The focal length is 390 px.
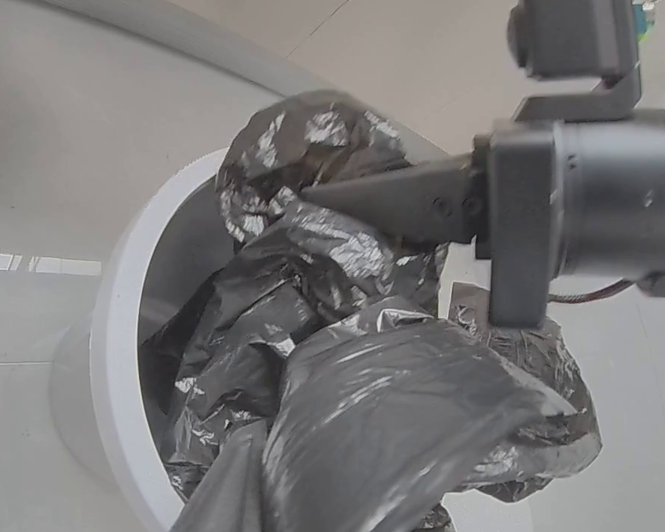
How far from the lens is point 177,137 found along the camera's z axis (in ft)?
1.556

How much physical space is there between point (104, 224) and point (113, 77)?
8.58 inches

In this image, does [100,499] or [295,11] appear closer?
[100,499]

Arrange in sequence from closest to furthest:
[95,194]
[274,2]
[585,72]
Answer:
[585,72] → [95,194] → [274,2]

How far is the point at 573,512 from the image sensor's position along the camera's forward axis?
0.881 m

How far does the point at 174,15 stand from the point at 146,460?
1.785 ft

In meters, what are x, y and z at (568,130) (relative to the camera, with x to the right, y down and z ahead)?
(0.072, -0.039, 0.107)

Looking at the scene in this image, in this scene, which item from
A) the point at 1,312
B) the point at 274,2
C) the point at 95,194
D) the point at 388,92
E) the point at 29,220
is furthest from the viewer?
the point at 388,92

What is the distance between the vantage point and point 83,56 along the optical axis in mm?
391

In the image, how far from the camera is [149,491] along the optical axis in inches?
4.26

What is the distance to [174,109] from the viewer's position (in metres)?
0.487

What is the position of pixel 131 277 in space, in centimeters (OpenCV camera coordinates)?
(-7.1, 0.5, 12.6)

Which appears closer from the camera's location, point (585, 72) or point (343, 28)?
point (585, 72)

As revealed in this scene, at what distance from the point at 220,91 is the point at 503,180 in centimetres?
58.8

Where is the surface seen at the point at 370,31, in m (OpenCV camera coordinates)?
(0.067, -0.348, 0.530)

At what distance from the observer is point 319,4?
45.8cm

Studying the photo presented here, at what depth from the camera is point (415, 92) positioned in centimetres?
70.2

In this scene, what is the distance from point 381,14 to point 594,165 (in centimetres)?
51.7

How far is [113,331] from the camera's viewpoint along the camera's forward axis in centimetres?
11.5

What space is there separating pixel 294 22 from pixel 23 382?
0.535 metres

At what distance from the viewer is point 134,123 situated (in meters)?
0.428

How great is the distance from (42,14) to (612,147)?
0.598 m

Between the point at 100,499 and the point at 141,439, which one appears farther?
the point at 100,499
